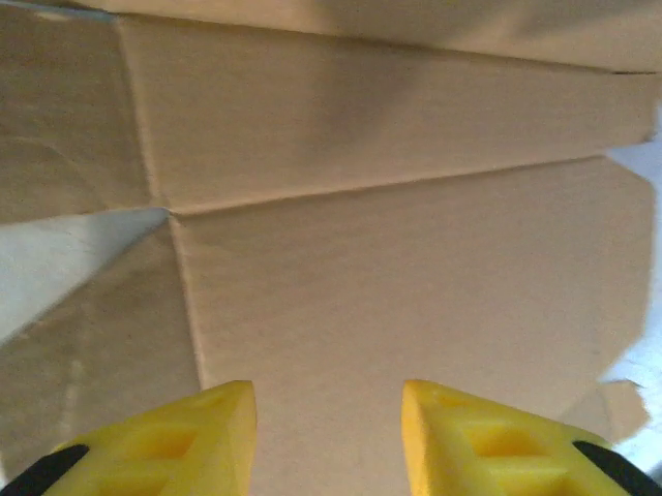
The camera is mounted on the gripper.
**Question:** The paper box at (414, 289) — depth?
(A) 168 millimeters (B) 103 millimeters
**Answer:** A

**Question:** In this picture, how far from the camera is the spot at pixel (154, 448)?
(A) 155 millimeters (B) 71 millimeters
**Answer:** B

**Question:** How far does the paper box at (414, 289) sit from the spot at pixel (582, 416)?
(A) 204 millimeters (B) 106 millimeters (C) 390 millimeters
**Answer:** A

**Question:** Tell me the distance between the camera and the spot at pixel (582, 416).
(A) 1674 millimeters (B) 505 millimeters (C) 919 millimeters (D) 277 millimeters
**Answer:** D

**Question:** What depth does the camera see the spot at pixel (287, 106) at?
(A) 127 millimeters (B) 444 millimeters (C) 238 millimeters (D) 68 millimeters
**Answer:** A

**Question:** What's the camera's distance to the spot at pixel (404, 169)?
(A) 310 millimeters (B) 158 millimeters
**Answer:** B

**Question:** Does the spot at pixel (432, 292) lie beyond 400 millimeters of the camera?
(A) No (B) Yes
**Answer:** A

